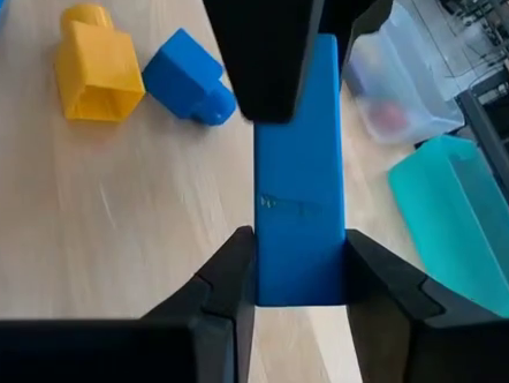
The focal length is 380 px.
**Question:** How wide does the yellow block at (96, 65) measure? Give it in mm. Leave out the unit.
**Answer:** 40

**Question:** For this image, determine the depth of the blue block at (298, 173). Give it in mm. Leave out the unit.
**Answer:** 99

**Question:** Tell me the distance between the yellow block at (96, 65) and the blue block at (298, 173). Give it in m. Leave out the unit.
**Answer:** 0.129

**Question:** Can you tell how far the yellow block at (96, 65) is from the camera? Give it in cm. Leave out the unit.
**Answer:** 17.7

